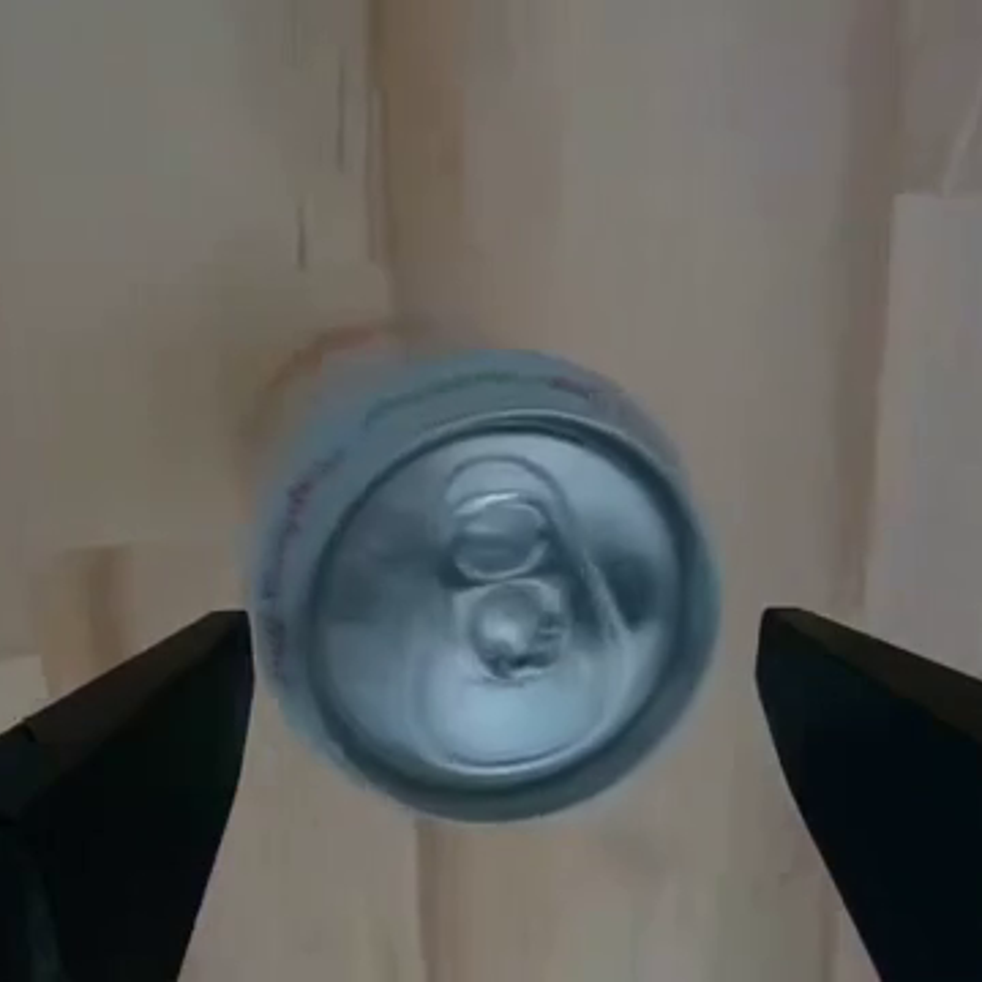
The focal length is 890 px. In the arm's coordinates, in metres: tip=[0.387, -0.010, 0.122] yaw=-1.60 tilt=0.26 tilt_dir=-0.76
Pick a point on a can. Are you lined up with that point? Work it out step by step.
Can: at (484, 585)
Going straight down, the gripper lands at: (495, 653)
Offset right in the picture ≈ -0.001 m
Offset up in the picture ≈ 0.009 m
Picture right, in the arm's axes = (cos(yaw), sin(yaw)) = (cos(-1.60), sin(-1.60)) = (-0.029, -1.000)
Picture up, in the arm's axes = (-sin(yaw), cos(yaw)) = (1.000, -0.029)
Move = offset right * picture right + offset up * picture up = -0.001 * (-0.029, -1.000) + 0.009 * (1.000, -0.029) = (0.009, 0.001) m
Goal = tip + move = (0.387, -0.010) + (0.009, 0.001) = (0.396, -0.009) m
Distance to move = sqrt(0.009^2 + 0.001^2) = 0.009 m
Lined up (within 0.02 m)? 0.009 < 0.02, so yes
